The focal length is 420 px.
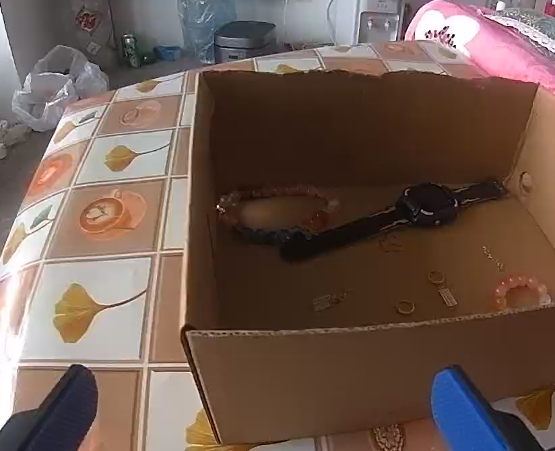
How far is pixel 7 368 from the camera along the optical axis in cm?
22.2

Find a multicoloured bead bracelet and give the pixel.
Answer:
[280, 216]

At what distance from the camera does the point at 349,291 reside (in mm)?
274

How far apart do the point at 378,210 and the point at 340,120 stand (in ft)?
0.263

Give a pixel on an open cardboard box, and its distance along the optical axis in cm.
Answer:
(361,377), 15.0 cm

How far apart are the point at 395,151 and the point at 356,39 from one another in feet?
5.663

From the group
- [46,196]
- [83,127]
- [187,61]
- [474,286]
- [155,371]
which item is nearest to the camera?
[155,371]

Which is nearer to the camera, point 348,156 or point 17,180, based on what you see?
point 348,156

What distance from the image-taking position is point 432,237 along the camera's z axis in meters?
0.314

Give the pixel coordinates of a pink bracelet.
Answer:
[520,291]

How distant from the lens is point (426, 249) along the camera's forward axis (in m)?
0.304

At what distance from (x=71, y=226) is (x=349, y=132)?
24.4cm

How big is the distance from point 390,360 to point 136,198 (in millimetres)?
275

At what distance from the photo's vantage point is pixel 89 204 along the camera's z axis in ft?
1.124

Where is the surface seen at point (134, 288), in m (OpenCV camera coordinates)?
(-0.100, 0.043, 0.274)

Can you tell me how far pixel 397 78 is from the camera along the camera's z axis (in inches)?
11.69

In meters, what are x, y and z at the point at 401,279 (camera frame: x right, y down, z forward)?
(0.088, 0.037, 0.282)

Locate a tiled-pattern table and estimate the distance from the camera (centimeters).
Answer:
(105, 290), 27.2 centimeters

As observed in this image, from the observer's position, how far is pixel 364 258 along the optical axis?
296 mm

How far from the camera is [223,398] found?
15.1 cm

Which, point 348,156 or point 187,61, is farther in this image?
point 187,61

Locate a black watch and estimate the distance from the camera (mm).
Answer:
(425, 207), 317 mm
